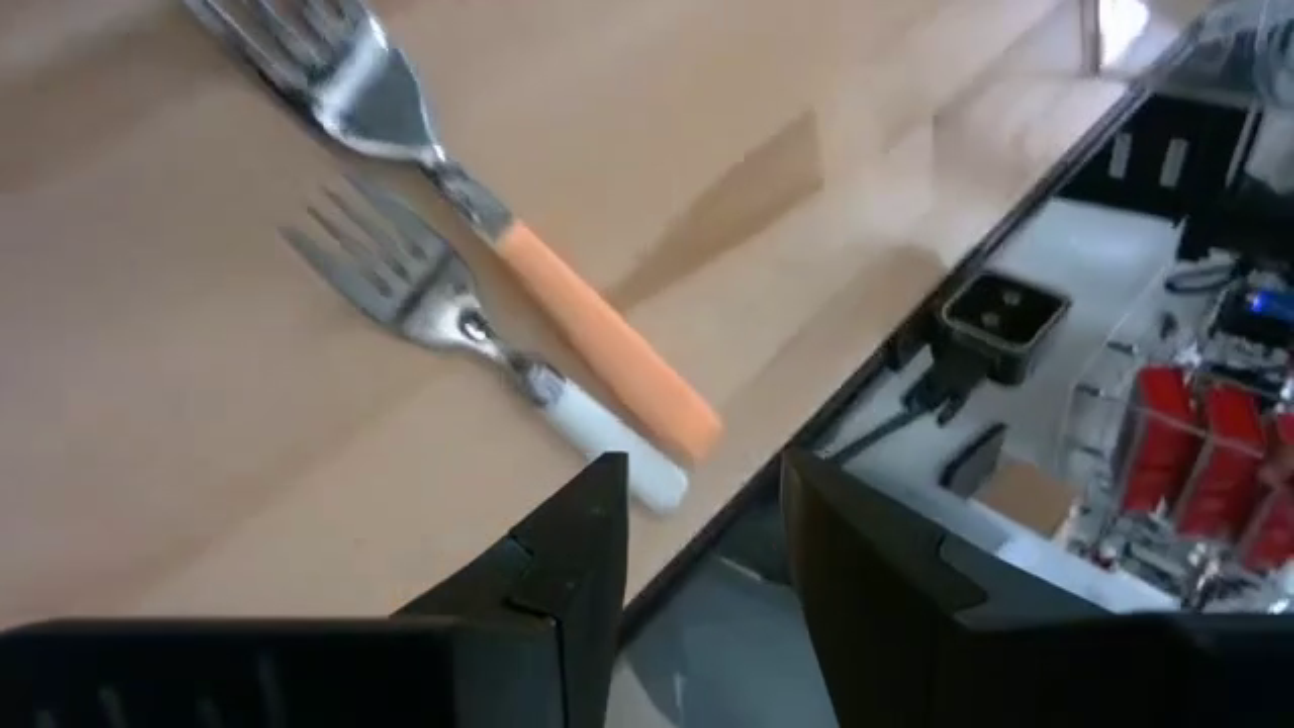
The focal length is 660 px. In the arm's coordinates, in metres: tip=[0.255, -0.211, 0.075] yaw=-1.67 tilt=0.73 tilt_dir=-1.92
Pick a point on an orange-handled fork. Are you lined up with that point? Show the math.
Orange-handled fork: at (506, 231)
Spot straight below the gripper: (463, 317)
Offset right in the image ~ 0.015 m
Offset up in the image ~ 0.020 m
Image right, in the arm's axes = (cos(yaw), sin(yaw)) = (cos(-1.67), sin(-1.67)) = (-0.099, -0.995)
Image up, in the arm's axes = (-sin(yaw), cos(yaw)) = (0.995, -0.099)
Move = offset right * image right + offset up * image up = 0.015 * (-0.099, -0.995) + 0.020 * (0.995, -0.099) = (0.018, -0.017) m
Goal = tip + move = (0.255, -0.211) + (0.018, -0.017) = (0.273, -0.228) m
Distance to move = sqrt(0.018**2 + (-0.017)**2) = 0.025 m
Lined up (within 0.02 m)? 0.025 >= 0.02, so no
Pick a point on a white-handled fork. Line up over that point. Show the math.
White-handled fork: at (455, 332)
Spot straight below the gripper: (463, 317)
Offset right in the image ~ -0.003 m
Offset up in the image ~ -0.003 m
Image right, in the arm's axes = (cos(yaw), sin(yaw)) = (cos(-1.67), sin(-1.67)) = (-0.099, -0.995)
Image up, in the arm's axes = (-sin(yaw), cos(yaw)) = (0.995, -0.099)
Move = offset right * image right + offset up * image up = -0.003 * (-0.099, -0.995) + (-0.003) * (0.995, -0.099) = (-0.003, 0.003) m
Goal = tip + move = (0.255, -0.211) + (-0.003, 0.003) = (0.252, -0.208) m
Distance to move = sqrt((-0.003)**2 + 0.003**2) = 0.004 m
Already lined up (within 0.02 m)? 0.004 < 0.02, so yes
